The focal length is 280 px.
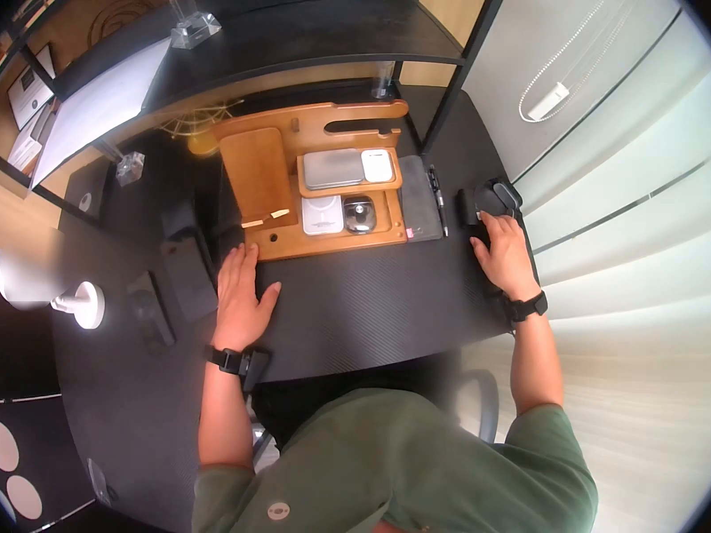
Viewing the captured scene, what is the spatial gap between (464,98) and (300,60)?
19.61 inches

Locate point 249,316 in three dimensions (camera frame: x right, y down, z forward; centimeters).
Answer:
(-15.3, 7.2, 37.1)

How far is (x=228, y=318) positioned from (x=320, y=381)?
0.280m

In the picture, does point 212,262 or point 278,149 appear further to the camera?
point 212,262

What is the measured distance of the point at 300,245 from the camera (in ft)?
1.461

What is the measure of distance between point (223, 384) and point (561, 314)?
567 millimetres

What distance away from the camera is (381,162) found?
1.324 feet

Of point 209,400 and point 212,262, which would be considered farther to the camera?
point 212,262

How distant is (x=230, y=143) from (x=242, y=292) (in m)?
0.218

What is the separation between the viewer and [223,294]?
40.0cm

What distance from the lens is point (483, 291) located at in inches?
18.27

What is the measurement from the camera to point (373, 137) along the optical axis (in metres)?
0.413

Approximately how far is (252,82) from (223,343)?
0.571 m

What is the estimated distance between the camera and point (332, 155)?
0.409m

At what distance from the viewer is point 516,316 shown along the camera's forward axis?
1.214 ft

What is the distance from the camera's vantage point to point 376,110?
0.338 meters

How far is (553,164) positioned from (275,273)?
570 millimetres

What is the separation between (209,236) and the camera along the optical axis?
0.445 m

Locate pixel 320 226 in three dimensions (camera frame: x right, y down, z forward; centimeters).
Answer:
(-5.7, -6.5, 44.3)

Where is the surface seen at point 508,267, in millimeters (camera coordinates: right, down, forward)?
(240, 1, 381)

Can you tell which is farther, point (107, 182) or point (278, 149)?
point (107, 182)
